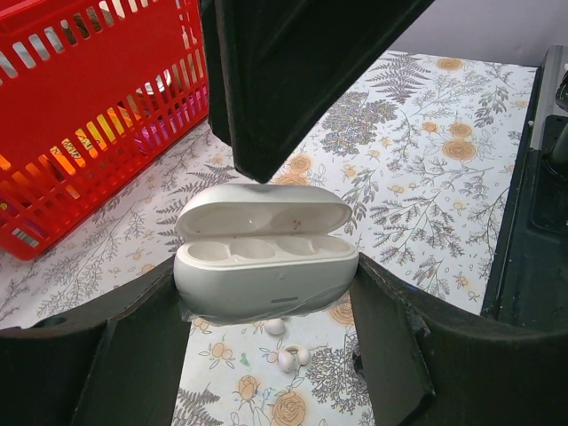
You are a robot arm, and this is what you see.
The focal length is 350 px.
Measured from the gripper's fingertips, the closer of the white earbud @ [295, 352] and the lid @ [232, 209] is the lid.
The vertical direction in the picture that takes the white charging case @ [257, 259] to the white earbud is down.
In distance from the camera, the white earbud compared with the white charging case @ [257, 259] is farther.
